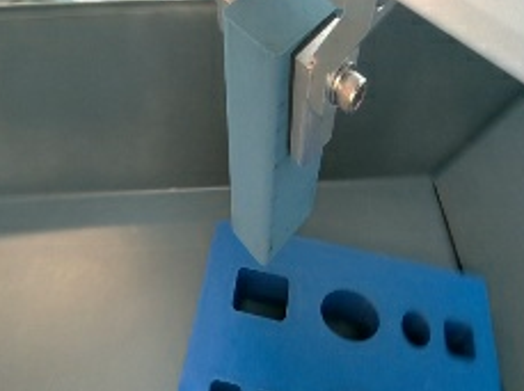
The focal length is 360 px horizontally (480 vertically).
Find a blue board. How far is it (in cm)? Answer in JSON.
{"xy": [403, 350], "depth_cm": 26.7}
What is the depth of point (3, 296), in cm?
33.3
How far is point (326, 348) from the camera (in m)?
0.267
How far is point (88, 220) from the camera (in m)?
0.371
